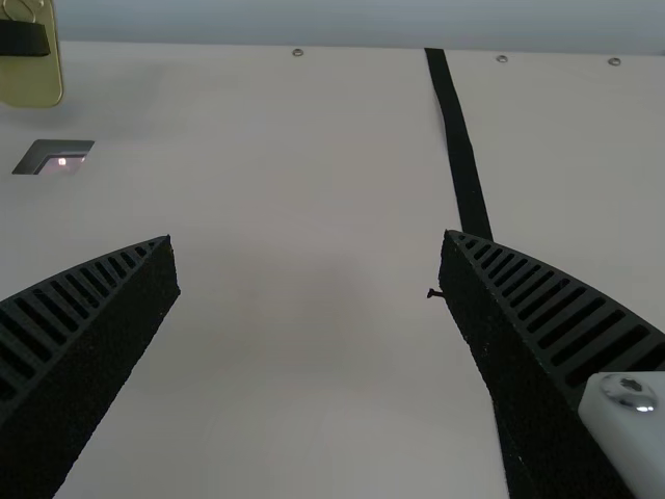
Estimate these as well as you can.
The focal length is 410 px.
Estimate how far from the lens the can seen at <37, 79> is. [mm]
Roughly 334mm from the viewpoint.
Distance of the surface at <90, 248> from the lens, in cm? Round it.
Approximately 33cm.
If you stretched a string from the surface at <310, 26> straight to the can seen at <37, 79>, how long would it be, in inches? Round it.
Roughly 14in in a straight line.
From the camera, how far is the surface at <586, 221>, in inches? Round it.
That's 14in.
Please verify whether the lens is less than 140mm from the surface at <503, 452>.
No.
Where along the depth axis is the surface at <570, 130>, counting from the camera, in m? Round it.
The depth is 0.43m.
